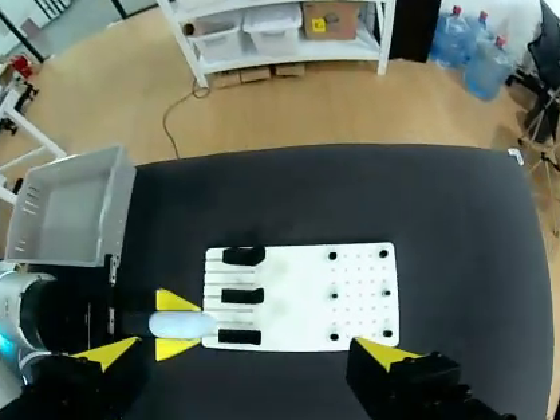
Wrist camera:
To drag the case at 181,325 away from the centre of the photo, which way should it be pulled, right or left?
left

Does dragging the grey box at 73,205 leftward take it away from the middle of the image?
yes

